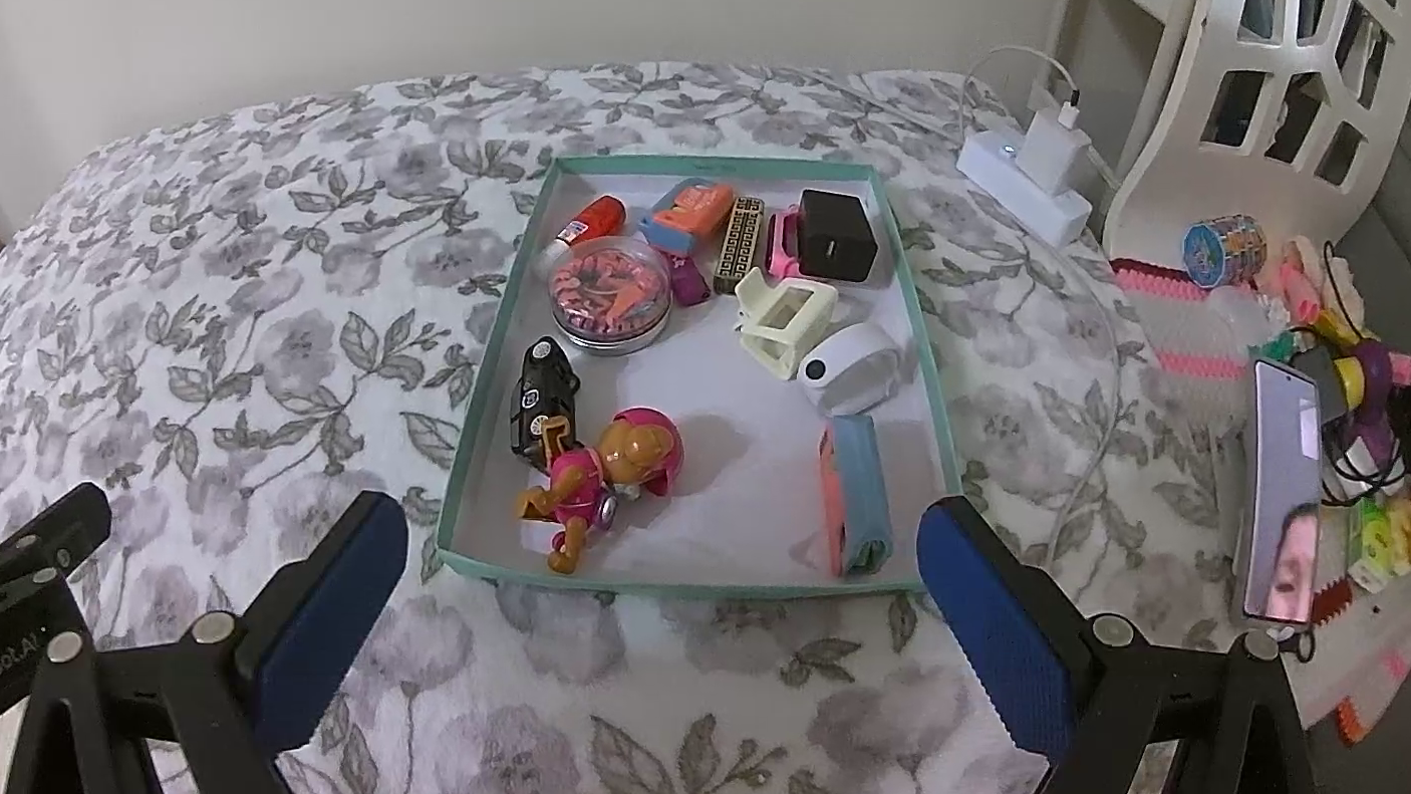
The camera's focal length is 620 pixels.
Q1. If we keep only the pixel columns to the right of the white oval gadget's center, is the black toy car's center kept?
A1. no

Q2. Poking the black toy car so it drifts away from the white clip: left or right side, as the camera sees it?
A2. right

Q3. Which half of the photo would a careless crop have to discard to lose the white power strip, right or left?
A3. right

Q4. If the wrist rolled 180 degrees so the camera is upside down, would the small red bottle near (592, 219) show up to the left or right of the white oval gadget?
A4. right

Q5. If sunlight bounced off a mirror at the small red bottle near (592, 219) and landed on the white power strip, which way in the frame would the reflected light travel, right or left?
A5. right

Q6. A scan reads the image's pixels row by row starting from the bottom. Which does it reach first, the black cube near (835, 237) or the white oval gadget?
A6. the white oval gadget

